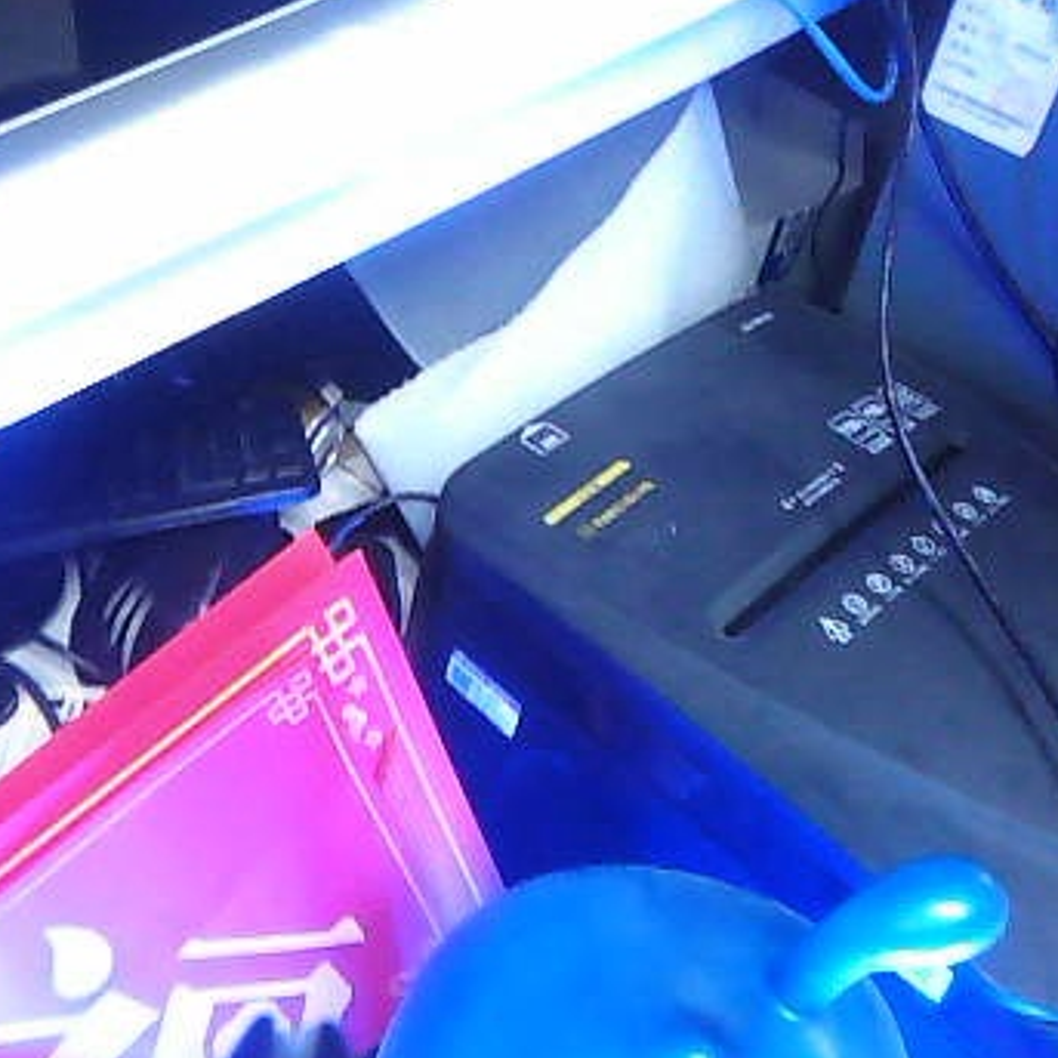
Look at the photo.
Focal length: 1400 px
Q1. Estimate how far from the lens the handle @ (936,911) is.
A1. I'd say 38.1 centimetres.

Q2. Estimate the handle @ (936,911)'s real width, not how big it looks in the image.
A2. The handle @ (936,911): about 2.4 centimetres.

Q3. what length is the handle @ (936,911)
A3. Around 7.0 centimetres long.

